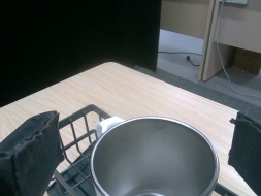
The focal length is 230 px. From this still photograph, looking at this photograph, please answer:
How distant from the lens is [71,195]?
18.4 centimetres

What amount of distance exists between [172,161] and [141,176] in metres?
0.04

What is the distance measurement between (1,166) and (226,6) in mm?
1675

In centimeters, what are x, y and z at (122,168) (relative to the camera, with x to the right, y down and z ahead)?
(-0.8, 6.5, 20.4)

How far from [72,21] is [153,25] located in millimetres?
699

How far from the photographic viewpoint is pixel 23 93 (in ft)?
3.37

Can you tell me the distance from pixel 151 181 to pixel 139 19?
1419 millimetres

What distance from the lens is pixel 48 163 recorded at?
0.271ft

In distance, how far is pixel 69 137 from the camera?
38.5 cm

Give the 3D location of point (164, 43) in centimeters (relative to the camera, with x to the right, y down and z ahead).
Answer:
(38.0, -60.4, 254.8)

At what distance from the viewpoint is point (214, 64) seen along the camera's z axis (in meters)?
1.79

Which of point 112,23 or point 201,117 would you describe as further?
point 112,23

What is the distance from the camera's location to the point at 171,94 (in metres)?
0.50

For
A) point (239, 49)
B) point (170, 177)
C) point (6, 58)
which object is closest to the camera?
point (170, 177)

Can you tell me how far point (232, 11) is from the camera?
4.810 feet

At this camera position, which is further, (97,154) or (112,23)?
(112,23)

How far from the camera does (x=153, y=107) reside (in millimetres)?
456
